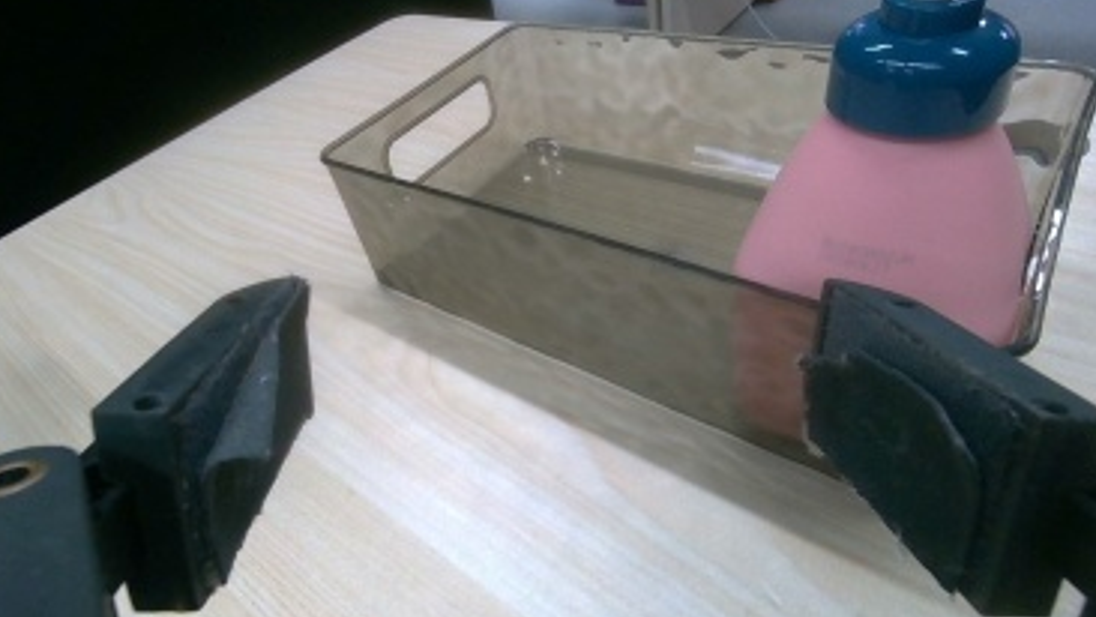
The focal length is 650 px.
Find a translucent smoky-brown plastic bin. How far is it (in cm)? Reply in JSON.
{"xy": [552, 184], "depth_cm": 37.3}
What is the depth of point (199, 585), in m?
0.068
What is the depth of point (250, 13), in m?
1.089
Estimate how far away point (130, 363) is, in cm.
32.9
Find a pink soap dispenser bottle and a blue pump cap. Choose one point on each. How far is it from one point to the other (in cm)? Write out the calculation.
Pink soap dispenser bottle: at (896, 214), depth ≈ 15.3 cm
Blue pump cap: at (926, 55), depth ≈ 14.1 cm
Offset across the image ≈ 3.4 cm
Depth offset = 15.3 - 14.1 = 1.2 cm
Distance = √(offset across the image² + depth offset²) = √(3.4² + 1.2²) = 3.6 cm
